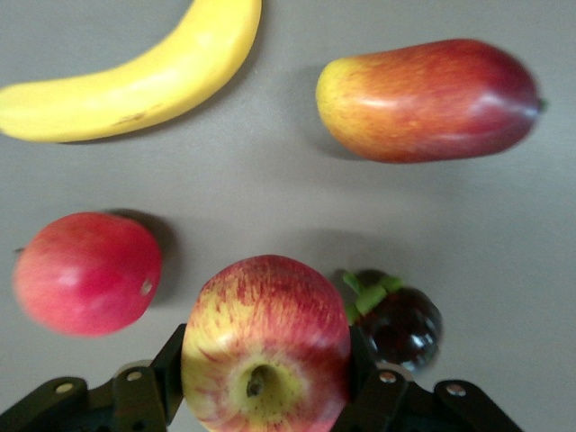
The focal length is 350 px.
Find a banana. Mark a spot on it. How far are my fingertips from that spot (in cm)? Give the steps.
Where the fingertips would meet: pixel (269, 351), depth ≈ 16.4 cm
Banana: pixel (140, 94), depth ≈ 19.5 cm
Forward = object depth − fingertip depth = 19.5 − 16.4 = 3.1 cm
Right of the fingertips ≈ -7.4 cm
Down from the fingertips ≈ -13.3 cm
Total distance = √(forward² + right² + down²) = √(3.1² + (-7.4)² + (-13.3)²) = 15.5 cm
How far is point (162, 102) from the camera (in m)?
0.198
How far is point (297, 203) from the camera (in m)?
0.245
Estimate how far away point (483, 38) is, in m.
0.216
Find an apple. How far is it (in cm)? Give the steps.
Location: (266, 342)
Opposite edges: (183, 343), (349, 343)
Apparent size = 349 − 183 = 166 px
Physical size ≈ 6.2 cm
Distance from the camera = focal length × physical size / apparent size = 350 × 6.2 / 166 = 13.1 cm
